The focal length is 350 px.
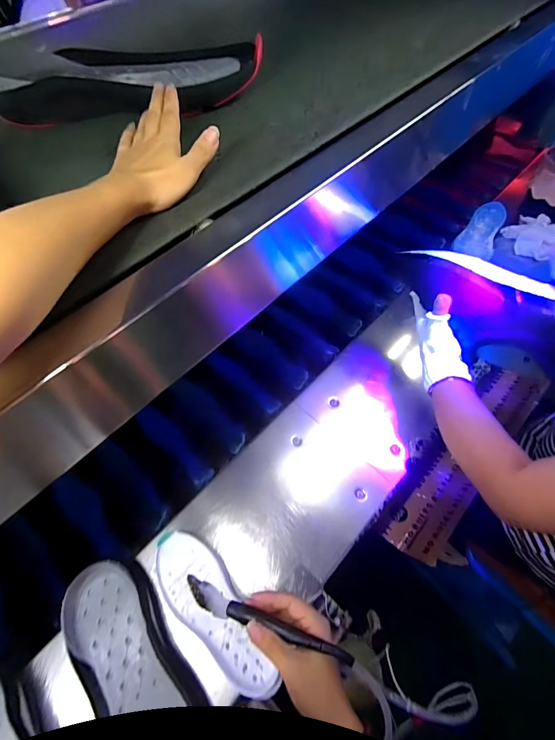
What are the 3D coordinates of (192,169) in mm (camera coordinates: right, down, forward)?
(-77, -182, 315)

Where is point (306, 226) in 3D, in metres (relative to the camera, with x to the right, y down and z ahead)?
(0.050, -0.248, 0.601)

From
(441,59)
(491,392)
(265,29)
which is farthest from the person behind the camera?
(491,392)

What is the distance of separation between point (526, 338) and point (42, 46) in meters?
0.681

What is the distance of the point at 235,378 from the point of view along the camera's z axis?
2.266 feet

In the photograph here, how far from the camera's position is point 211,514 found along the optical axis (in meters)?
0.535

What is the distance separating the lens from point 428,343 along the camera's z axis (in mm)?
519

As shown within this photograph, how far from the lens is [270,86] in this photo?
0.430m

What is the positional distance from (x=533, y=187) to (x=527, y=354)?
2.088ft

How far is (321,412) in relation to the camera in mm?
640

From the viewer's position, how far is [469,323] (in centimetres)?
48.8

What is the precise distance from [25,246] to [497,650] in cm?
119.6

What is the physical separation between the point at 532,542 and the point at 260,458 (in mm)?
443

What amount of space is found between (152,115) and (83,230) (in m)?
0.174

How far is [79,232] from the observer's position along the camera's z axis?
0.761 feet

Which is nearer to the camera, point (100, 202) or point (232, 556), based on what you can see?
point (100, 202)

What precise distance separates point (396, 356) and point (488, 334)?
0.566 m

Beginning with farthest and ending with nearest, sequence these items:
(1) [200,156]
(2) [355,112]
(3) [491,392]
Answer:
(3) [491,392] > (2) [355,112] > (1) [200,156]

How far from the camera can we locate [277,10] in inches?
22.45

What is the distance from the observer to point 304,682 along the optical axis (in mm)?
296

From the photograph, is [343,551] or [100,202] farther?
[343,551]

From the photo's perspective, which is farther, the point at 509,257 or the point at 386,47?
the point at 509,257

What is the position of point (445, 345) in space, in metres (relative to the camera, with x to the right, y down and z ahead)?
(0.248, -0.036, 0.513)
